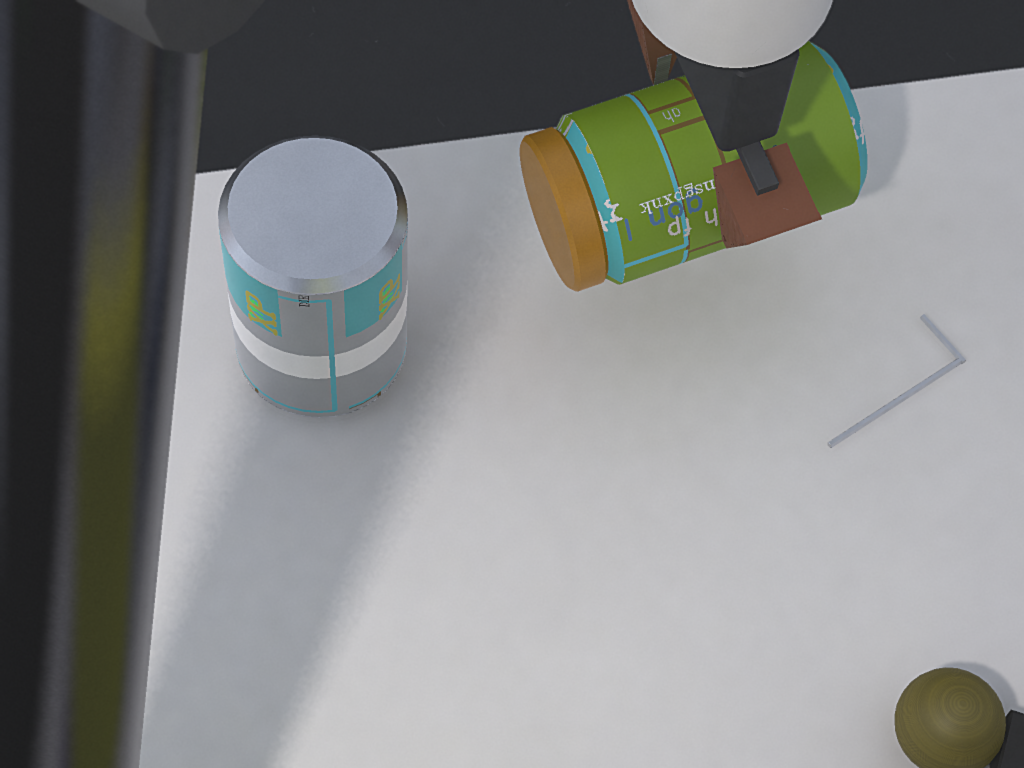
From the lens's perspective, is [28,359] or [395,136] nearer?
[28,359]

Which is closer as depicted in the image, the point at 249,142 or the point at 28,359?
the point at 28,359

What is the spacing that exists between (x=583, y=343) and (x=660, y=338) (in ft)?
0.113

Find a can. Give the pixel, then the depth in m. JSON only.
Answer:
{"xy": [316, 274], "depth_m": 0.782}

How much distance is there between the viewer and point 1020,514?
2.858 feet

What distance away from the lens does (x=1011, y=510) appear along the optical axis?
0.872 meters

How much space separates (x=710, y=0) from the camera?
0.667 meters

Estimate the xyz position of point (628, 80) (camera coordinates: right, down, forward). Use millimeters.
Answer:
(99, -259, 1745)

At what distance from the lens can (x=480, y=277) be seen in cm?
91.5

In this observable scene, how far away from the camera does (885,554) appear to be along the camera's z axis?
85.9cm

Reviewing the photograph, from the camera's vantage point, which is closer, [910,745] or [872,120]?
[910,745]

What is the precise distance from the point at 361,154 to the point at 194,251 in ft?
0.446

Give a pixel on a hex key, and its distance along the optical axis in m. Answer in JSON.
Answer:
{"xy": [910, 391], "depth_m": 0.894}

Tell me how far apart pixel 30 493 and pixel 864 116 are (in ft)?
2.064

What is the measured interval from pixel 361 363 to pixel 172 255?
0.462 m

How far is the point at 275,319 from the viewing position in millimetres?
805

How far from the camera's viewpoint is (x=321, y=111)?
5.621ft

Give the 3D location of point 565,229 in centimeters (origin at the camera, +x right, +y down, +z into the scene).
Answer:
(2.2, -6.2, 82.1)

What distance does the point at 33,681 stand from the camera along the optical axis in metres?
0.469
